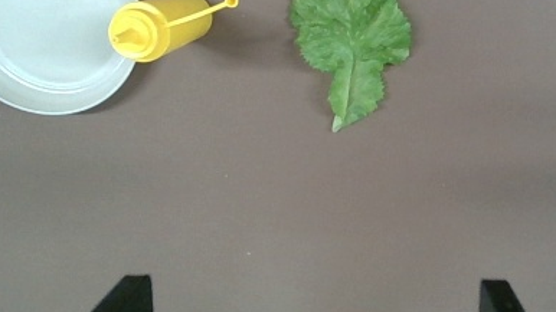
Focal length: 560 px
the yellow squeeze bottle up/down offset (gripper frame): 3.0 inches up
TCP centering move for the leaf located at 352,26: 0.3 inches to the right and 3.0 inches up
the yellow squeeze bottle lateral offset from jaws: 5.7 inches to the left
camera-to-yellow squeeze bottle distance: 16.5 inches
